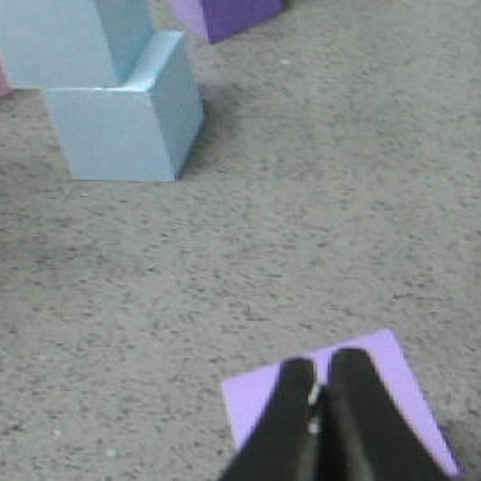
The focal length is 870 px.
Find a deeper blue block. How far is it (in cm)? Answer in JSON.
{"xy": [129, 115], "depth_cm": 44.7}
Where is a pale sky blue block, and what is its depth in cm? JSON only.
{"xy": [62, 2], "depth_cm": 41.0}
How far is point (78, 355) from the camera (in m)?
0.39
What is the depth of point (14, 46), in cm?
43.1
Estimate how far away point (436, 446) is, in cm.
26.1
